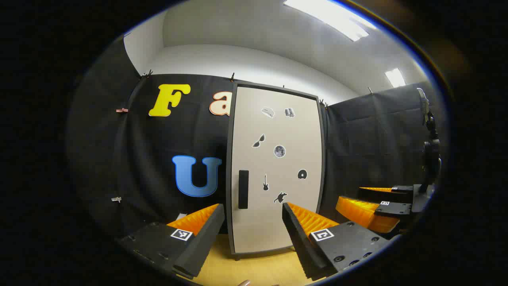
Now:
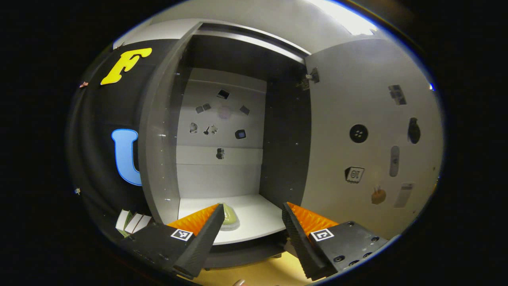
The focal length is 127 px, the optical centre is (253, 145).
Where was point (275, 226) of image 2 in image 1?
hidden
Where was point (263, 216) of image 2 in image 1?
hidden
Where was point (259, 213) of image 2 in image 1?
hidden
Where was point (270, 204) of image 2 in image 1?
hidden
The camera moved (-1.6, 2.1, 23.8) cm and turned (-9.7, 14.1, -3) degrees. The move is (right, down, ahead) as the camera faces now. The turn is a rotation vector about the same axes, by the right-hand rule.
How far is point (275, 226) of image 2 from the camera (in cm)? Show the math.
Match in image 1: hidden, so can't triangulate
Depth ≈ 28.9 cm
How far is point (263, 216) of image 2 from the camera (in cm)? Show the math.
Match in image 1: hidden, so can't triangulate
Depth ≈ 35.2 cm
